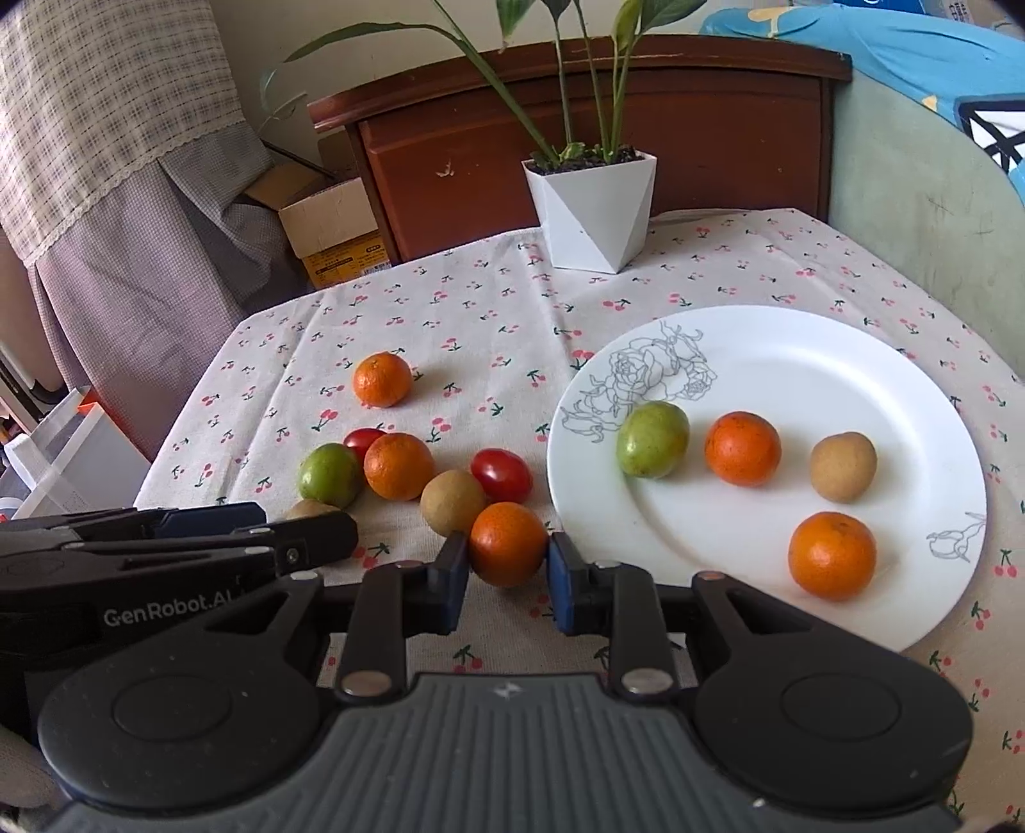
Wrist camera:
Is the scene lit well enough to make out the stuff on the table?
Yes, it's well lit
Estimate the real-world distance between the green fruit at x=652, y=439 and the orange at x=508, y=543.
0.07 meters
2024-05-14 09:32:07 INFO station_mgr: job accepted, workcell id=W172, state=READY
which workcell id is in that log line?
W172
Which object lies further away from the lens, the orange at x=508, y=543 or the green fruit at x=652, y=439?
The green fruit
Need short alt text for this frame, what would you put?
A gripper holds an orange fruit over a table with a plate and assorted small fruit.
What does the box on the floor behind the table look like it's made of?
It looks like it's made of cardboard.
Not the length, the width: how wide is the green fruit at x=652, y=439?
0.03 meters
